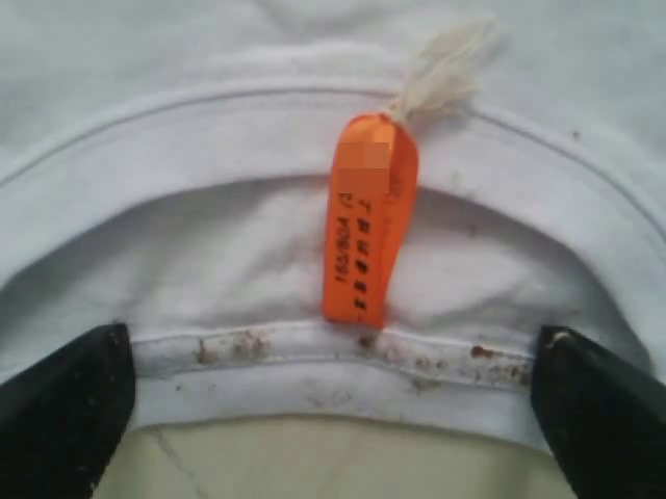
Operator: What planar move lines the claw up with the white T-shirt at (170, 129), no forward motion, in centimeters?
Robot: 3.7 left, 5.2 up
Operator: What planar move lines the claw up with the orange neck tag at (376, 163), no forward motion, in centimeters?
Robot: 0.7 right, 4.8 up
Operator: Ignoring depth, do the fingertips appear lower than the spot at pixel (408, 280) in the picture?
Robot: yes
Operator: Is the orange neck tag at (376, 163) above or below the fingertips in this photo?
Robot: above
